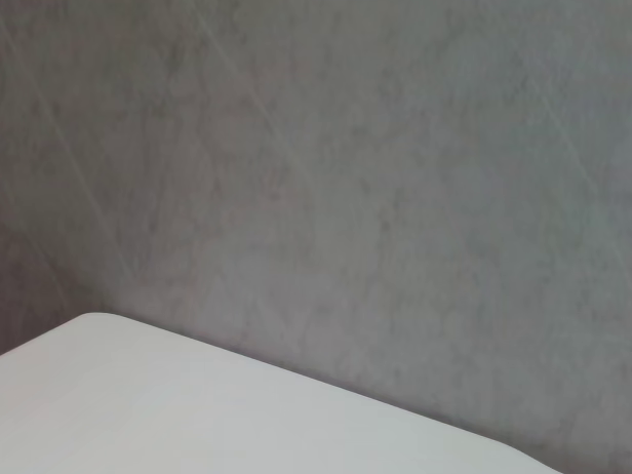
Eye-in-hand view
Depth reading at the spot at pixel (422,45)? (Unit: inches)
20.4 in
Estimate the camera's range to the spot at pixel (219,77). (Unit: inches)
21.5 in
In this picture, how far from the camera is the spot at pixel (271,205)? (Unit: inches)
21.6 in
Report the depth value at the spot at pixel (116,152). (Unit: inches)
22.3 in
